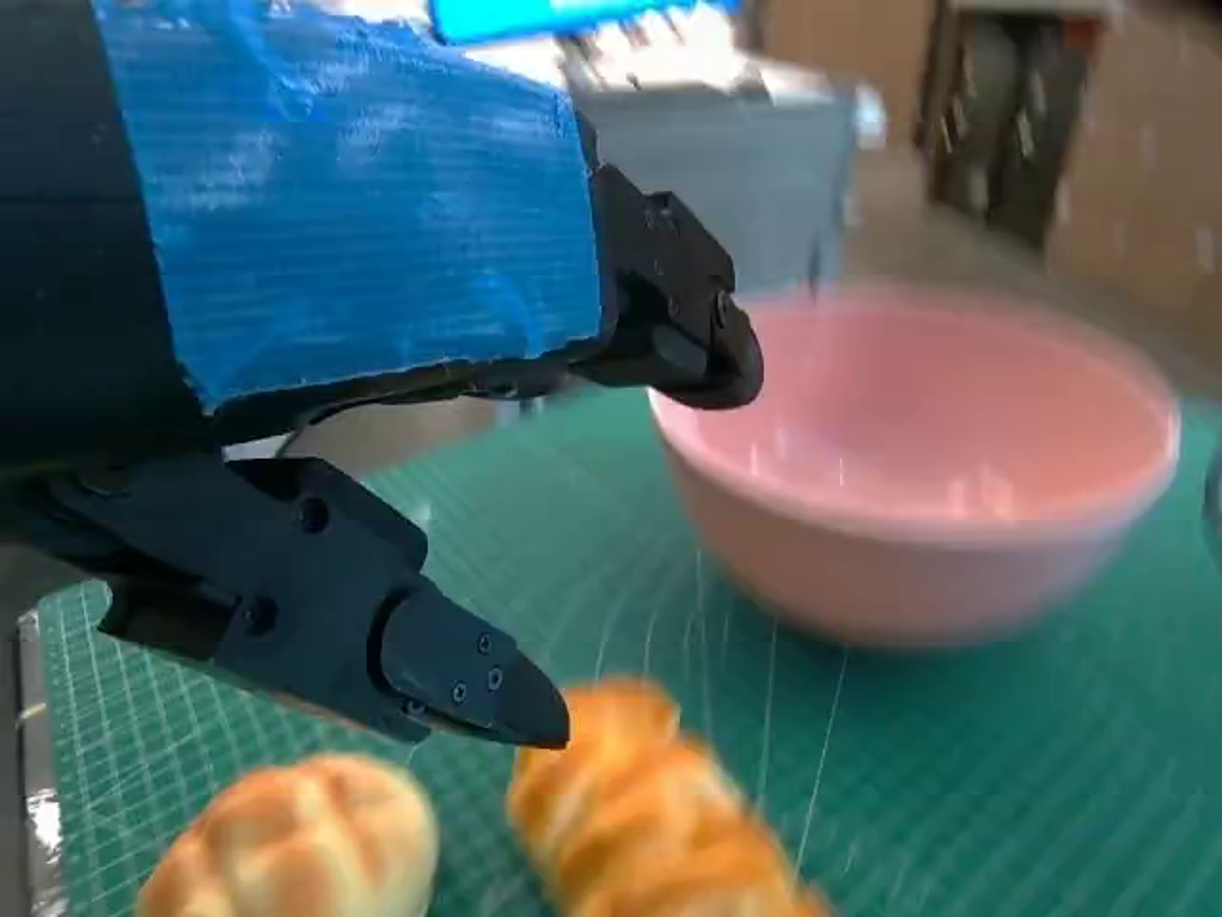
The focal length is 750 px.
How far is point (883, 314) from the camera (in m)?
0.384
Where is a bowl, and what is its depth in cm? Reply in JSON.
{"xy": [944, 457], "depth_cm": 37.4}
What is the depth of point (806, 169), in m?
1.097
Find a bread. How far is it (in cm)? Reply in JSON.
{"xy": [329, 835], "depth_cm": 20.2}
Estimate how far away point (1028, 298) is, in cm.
254.8
